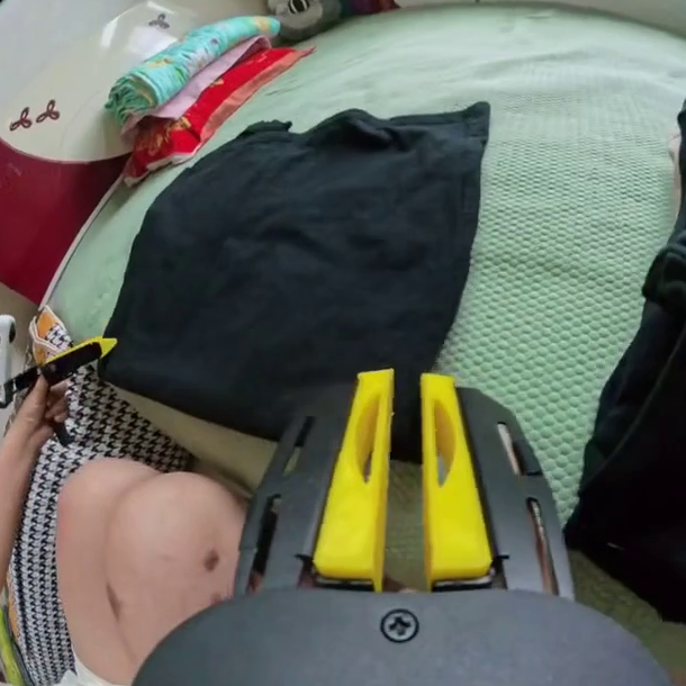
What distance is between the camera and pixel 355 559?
0.184ft

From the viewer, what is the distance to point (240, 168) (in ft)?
1.404

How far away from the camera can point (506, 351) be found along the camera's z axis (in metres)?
0.186

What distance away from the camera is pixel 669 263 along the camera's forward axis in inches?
2.21

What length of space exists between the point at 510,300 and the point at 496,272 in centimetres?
2.7

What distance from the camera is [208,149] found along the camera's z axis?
694 millimetres

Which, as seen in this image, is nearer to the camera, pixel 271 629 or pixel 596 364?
pixel 271 629

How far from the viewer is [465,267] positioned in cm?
22.2

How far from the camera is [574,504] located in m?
0.125

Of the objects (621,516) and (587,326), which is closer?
(621,516)

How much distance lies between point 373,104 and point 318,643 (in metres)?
0.569

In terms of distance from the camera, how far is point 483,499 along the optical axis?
0.063 metres

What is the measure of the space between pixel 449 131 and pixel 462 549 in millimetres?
391

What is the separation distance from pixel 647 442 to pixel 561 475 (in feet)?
0.359

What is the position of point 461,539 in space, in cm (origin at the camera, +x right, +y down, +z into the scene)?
(2.4, 4.2, 5.6)

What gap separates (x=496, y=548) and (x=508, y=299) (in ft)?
0.616

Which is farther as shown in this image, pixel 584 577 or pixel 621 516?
pixel 584 577

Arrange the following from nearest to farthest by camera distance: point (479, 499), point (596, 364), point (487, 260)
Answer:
point (479, 499), point (596, 364), point (487, 260)

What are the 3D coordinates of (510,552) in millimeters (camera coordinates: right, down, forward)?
(33, 44, 50)

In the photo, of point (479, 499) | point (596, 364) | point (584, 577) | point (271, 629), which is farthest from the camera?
point (596, 364)

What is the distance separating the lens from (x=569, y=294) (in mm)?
180

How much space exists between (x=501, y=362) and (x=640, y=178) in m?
0.237

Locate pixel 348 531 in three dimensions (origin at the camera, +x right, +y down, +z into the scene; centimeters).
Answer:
(0.0, 4.1, 6.2)
